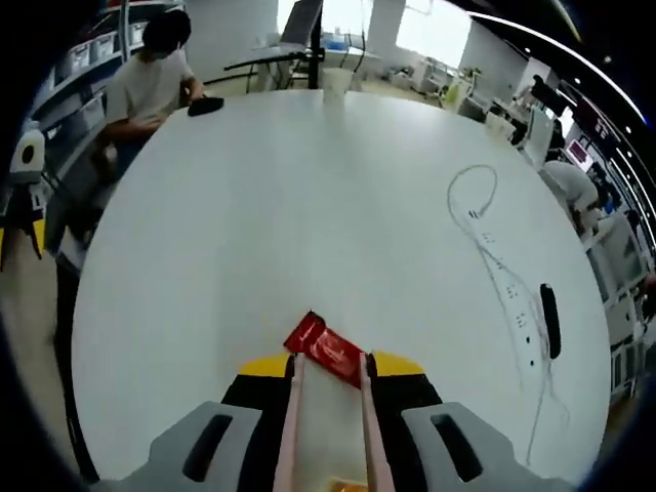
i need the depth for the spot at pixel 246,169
266 millimetres.
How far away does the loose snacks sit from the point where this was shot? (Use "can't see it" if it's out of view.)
can't see it
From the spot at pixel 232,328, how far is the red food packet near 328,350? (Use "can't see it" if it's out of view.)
83 millimetres.
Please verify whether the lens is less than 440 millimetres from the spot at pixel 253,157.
Yes.
